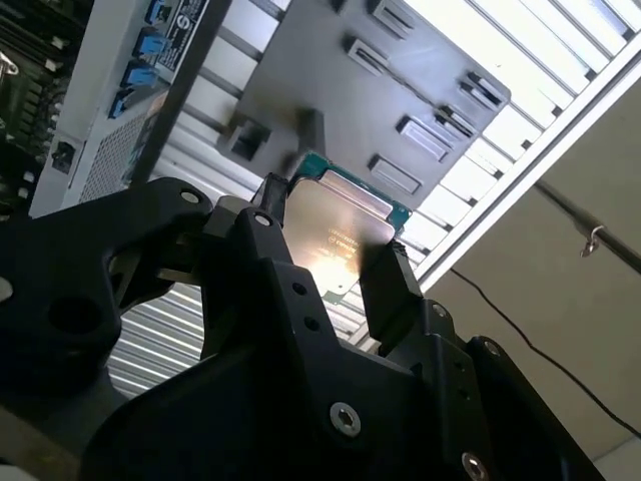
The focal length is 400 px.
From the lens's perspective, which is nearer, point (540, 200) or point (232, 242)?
point (232, 242)

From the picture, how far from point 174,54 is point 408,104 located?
0.217 m

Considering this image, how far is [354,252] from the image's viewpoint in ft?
0.488

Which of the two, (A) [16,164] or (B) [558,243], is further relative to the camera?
(B) [558,243]

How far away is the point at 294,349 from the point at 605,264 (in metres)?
1.850

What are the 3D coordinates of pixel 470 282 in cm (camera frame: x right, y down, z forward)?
(59.3, 16.7, 155.7)

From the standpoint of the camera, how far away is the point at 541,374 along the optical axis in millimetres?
1897

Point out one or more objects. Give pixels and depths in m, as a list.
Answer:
- grey tray (331,71): 0.365 m
- cpu (337,235): 0.145 m

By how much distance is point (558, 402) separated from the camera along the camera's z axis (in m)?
2.027

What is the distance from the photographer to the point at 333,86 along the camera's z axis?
37.2cm

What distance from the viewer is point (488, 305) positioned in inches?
64.54

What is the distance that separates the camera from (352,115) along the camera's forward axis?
386 millimetres

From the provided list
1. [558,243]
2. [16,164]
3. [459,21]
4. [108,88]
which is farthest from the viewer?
[558,243]

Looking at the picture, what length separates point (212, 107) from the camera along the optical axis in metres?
0.385

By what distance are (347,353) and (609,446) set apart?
2.998 m

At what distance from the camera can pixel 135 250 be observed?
0.274 ft

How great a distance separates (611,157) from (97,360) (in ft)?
5.361

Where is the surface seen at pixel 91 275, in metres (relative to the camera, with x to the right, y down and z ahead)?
(-0.040, 0.006, 0.069)
